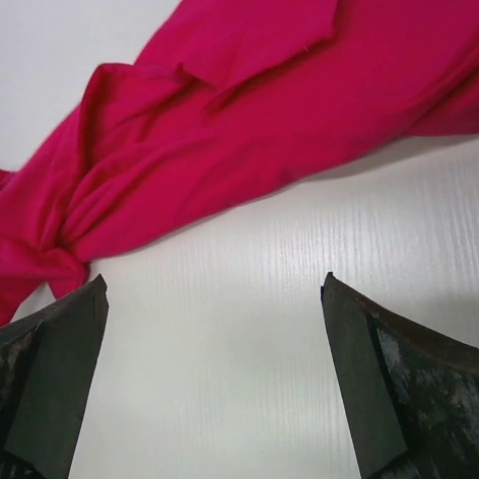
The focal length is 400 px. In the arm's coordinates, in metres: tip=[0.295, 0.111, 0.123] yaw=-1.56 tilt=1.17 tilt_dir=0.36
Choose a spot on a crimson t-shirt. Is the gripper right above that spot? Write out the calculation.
Crimson t-shirt: at (237, 124)
Spot straight below the gripper: (333, 294)
Gap right in the image: about -0.049 m
Gap up in the image: about 0.111 m
Image right, in the arm's axes = (cos(yaw), sin(yaw)) = (cos(-1.56), sin(-1.56)) = (0.011, -1.000)
Image up, in the arm's axes = (-sin(yaw), cos(yaw)) = (1.000, 0.011)
Move = gap right * image right + gap up * image up = -0.049 * (0.011, -1.000) + 0.111 * (1.000, 0.011) = (0.110, 0.050) m
Target = tip + move = (0.295, 0.111) + (0.110, 0.050) = (0.405, 0.161) m
Distance to move = sqrt(0.110^2 + 0.050^2) = 0.121 m
Lined up (within 0.02 m)? 0.121 >= 0.02, so no
